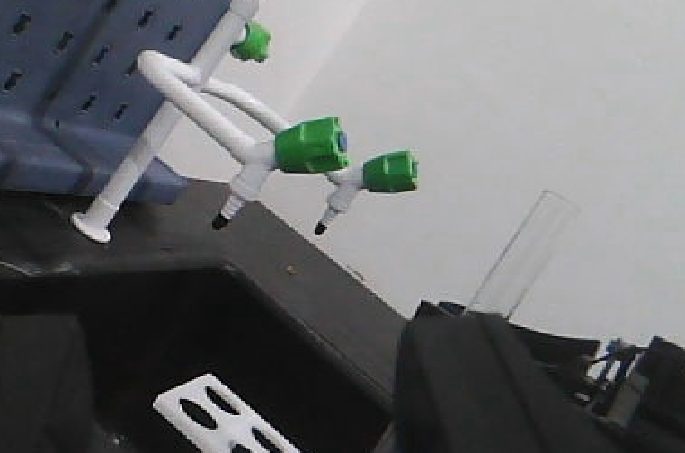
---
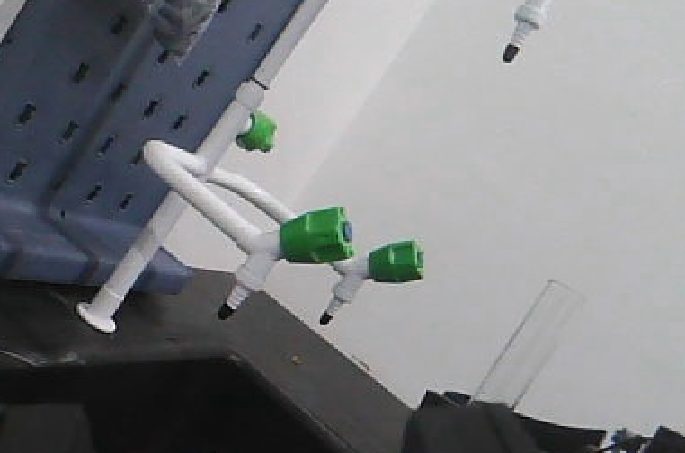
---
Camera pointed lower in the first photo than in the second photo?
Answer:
Yes.
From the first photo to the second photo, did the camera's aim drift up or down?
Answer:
Up.
